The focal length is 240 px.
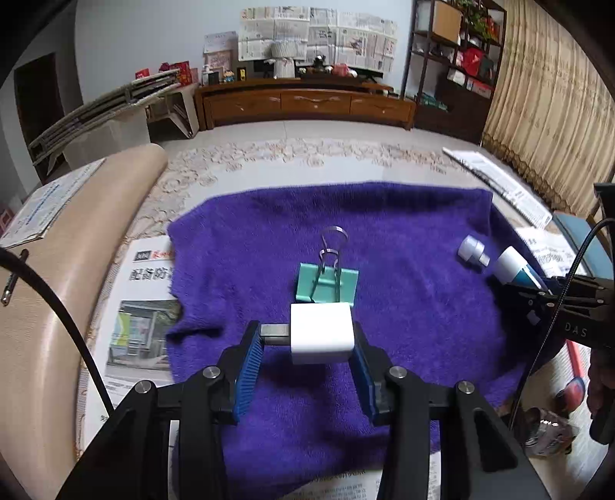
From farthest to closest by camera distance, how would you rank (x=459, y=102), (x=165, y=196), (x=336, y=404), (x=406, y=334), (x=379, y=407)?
1. (x=459, y=102)
2. (x=165, y=196)
3. (x=406, y=334)
4. (x=336, y=404)
5. (x=379, y=407)

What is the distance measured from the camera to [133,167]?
25.0cm

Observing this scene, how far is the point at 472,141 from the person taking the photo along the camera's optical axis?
1.890 m

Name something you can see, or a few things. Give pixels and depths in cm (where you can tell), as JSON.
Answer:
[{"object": "white charger plug", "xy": [321, 334], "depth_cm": 10.0}, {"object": "clear bottle", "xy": [547, 432]}, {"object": "green binder clip", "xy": [327, 282], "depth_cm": 16.3}, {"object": "adapter", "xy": [471, 250], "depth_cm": 18.7}, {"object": "held bottle", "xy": [515, 267]}, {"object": "purple towel", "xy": [404, 300], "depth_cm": 17.2}]

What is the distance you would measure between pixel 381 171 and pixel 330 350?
0.296m

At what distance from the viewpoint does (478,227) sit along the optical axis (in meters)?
0.231

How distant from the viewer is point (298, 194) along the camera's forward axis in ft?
0.675

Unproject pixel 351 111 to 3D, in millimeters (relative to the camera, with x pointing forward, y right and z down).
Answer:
(1626, 399, -1293)

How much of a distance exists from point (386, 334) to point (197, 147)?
67.67 inches

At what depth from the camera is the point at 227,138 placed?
4.759 ft

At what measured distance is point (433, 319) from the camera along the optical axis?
161 mm

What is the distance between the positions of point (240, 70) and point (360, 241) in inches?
75.68

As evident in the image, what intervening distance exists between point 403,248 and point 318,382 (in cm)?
14.3

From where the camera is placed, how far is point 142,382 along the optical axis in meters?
0.062

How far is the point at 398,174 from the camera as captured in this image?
0.311 m

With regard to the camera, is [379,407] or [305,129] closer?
[379,407]

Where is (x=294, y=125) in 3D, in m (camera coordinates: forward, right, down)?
(1.590, -0.074, -1.092)

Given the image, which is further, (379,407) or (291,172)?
(291,172)
